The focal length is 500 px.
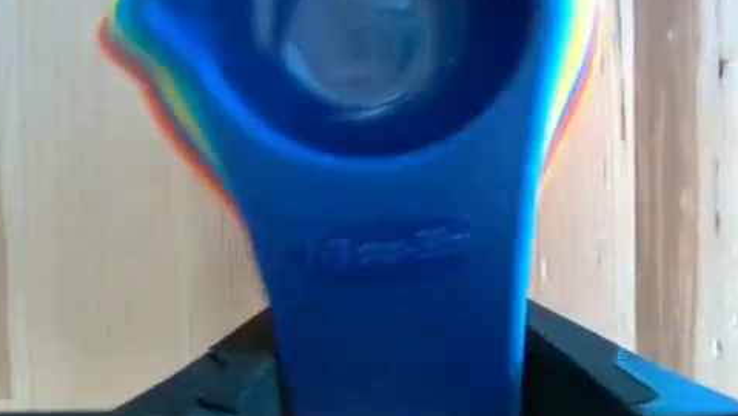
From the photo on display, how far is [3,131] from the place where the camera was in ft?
0.457

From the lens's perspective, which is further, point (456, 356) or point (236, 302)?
point (236, 302)

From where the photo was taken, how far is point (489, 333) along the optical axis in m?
0.071

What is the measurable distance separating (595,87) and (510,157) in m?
0.098

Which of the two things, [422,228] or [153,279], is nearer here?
[422,228]

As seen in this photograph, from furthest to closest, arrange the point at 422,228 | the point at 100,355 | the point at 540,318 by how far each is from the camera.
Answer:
the point at 100,355 > the point at 540,318 > the point at 422,228

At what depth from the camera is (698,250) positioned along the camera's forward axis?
145 millimetres

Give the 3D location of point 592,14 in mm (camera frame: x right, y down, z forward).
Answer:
(63, -55, 144)

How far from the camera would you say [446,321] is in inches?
2.76

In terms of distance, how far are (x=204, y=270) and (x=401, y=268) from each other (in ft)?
0.297

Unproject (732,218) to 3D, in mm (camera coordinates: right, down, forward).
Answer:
(105, 3, 145)

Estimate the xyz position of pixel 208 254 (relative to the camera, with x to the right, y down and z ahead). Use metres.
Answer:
(-0.046, 0.013, 0.141)

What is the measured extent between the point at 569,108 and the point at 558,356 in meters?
0.091

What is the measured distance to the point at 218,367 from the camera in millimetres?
67

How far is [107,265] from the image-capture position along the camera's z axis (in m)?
0.140

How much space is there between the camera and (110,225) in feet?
0.459

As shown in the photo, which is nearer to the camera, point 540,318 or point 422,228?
point 422,228

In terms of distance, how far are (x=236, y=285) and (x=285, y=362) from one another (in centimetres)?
7.2

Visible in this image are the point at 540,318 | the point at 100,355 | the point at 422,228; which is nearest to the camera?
the point at 422,228

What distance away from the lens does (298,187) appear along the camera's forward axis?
0.064m

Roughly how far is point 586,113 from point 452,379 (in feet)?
0.331

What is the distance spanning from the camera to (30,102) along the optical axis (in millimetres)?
139

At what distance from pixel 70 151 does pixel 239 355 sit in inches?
4.05
